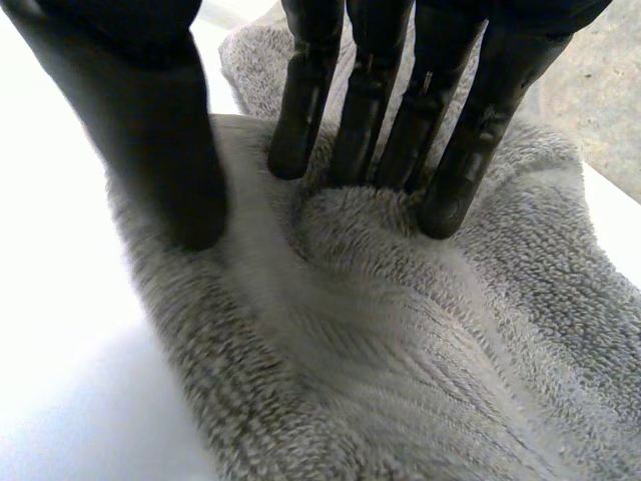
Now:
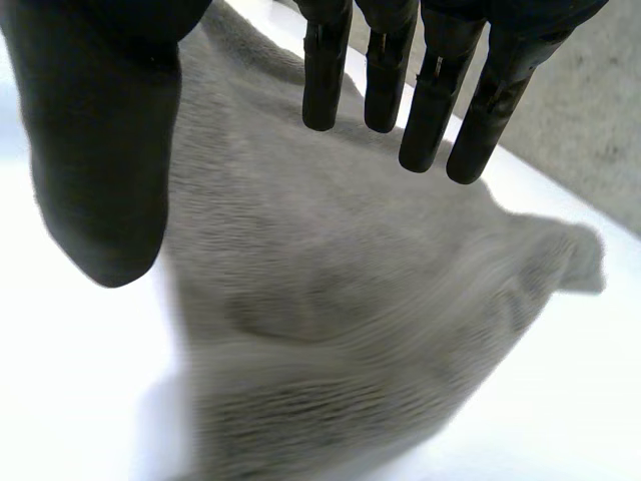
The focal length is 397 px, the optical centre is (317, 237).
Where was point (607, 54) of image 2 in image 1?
out of view
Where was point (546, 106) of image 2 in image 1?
out of view
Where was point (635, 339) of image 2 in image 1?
out of view
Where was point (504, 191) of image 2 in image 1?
out of view
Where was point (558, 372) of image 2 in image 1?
out of view
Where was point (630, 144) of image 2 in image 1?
out of view
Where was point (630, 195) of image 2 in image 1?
out of view
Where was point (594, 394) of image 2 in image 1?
out of view
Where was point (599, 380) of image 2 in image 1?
out of view
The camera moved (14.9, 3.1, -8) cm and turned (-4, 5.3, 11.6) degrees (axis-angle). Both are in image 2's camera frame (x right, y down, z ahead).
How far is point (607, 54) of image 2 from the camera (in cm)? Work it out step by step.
In image 1: out of view, so can't triangulate
Depth ~ 52.4 cm
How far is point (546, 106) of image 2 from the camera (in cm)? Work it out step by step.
In image 1: out of view, so can't triangulate
Depth ~ 58.8 cm
